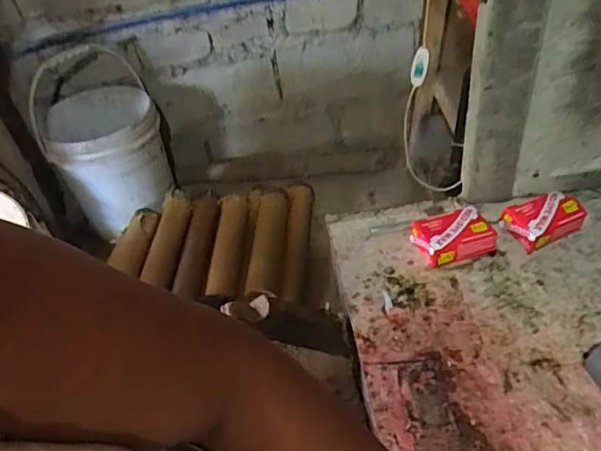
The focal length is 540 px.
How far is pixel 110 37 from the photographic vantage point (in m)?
1.370

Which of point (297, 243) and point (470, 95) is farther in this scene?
point (297, 243)

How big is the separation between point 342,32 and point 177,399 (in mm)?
1385

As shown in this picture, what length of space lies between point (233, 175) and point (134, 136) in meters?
0.513

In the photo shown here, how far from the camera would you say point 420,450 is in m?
0.505

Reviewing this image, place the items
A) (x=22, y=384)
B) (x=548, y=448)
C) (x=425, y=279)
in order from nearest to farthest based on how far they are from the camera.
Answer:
(x=22, y=384) < (x=548, y=448) < (x=425, y=279)

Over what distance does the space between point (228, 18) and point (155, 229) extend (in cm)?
59.5

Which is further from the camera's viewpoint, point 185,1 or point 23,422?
point 185,1

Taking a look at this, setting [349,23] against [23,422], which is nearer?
[23,422]

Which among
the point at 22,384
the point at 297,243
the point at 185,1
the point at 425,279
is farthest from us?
the point at 297,243

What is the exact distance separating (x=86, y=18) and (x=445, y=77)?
89.1cm

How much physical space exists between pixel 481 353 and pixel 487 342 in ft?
0.058

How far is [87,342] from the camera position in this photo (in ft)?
0.951

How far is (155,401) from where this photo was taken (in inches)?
12.31

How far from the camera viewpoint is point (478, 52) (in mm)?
616

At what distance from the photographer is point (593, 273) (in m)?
0.656

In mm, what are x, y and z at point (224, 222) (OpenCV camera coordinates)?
(-199, -9, 1444)

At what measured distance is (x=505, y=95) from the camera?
0.634 meters

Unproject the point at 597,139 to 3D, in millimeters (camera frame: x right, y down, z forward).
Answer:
(400, -116, 712)

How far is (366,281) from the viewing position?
0.668 m

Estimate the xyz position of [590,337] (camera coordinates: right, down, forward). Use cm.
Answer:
(32.1, 12.4, 58.6)

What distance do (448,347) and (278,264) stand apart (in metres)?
0.901

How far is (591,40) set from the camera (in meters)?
0.607
